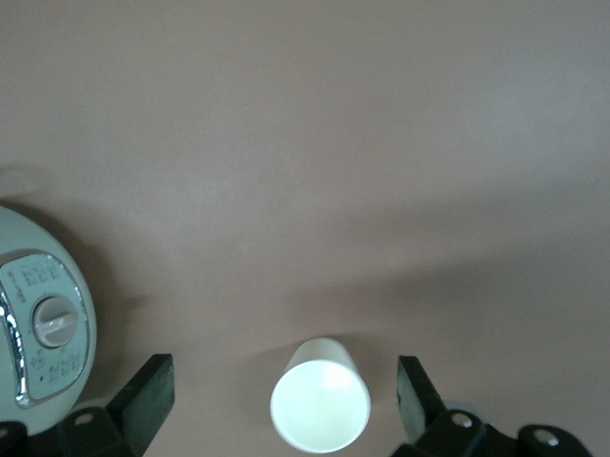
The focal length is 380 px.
pixel (470,425)/pixel (498,236) farther from lens	pixel (498,236)
closer to camera (pixel (77,330) vs pixel (113,69))	pixel (77,330)
pixel (252,177) range from camera	37.2 cm
camera depth of pixel (475,112)	35.8 cm
camera-to-pixel (297,226) distance	37.3 cm
